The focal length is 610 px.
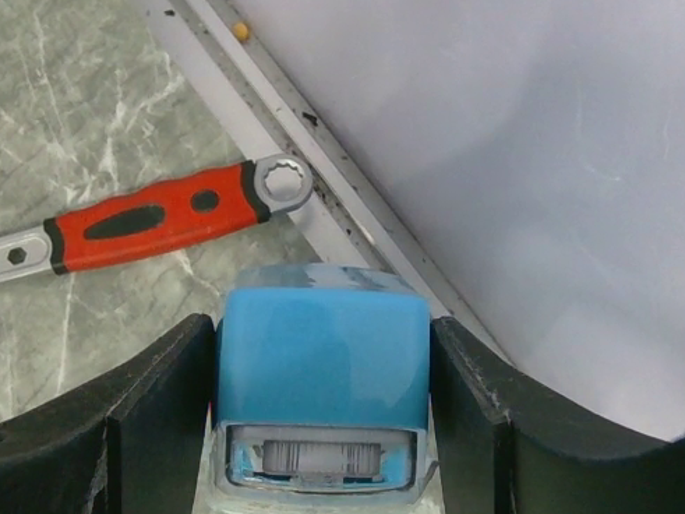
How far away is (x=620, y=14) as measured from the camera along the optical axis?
0.138 metres

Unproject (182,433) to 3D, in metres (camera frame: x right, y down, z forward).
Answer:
(-0.031, 0.034, 0.116)

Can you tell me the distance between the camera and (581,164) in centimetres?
18.4

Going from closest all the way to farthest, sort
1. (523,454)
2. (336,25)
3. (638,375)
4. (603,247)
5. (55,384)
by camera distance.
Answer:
(523,454) < (603,247) < (638,375) < (336,25) < (55,384)

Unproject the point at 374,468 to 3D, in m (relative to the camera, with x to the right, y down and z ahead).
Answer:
(0.006, 0.039, 0.112)

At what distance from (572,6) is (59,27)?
11.79 inches

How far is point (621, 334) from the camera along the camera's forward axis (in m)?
0.221

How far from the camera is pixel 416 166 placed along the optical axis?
28.6 centimetres

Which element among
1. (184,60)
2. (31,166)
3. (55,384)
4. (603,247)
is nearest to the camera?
(603,247)

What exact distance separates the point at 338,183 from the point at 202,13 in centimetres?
13.3

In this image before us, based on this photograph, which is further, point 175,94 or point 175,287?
point 175,94

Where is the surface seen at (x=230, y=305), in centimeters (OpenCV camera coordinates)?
(-2.1, 0.9, 11.7)

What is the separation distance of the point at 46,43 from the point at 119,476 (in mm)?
326

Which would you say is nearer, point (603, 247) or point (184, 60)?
point (603, 247)

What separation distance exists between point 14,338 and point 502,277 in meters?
0.239

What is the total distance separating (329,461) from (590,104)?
11.9 centimetres

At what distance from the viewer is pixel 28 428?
0.266 feet

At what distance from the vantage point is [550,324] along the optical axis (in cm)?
26.6

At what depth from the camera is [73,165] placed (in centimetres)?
32.3

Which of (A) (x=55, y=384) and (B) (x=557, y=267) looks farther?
(A) (x=55, y=384)

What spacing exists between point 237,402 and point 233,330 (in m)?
0.013

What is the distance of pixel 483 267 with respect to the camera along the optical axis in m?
0.291

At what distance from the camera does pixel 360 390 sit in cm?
11.0
